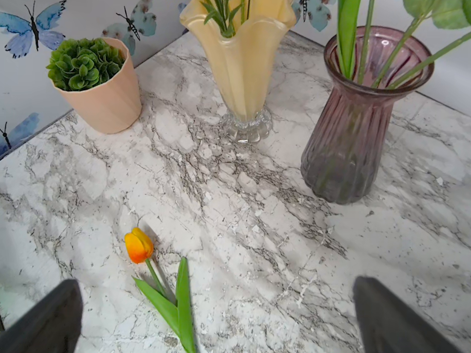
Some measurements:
Seen from behind a backlit sign showing this photo, does the creamy yellow vase seen at <241, 58> appear to the right or left of the purple vase seen at <352, 128>?
right

Which is horizontally closer to the right edge of the image, the orange tulip seen at <139, 244> or the purple vase seen at <352, 128>?
the purple vase

Would moving the orange tulip seen at <139, 244> a bit to the right, as the camera sees it, bring it sideways closer to the creamy yellow vase seen at <241, 58>?
yes

Viewing this photo on a small screen that starts at the top and scrolls down, which of the creamy yellow vase seen at <241, 58> or the orange tulip seen at <139, 244> comes into view last?
the orange tulip

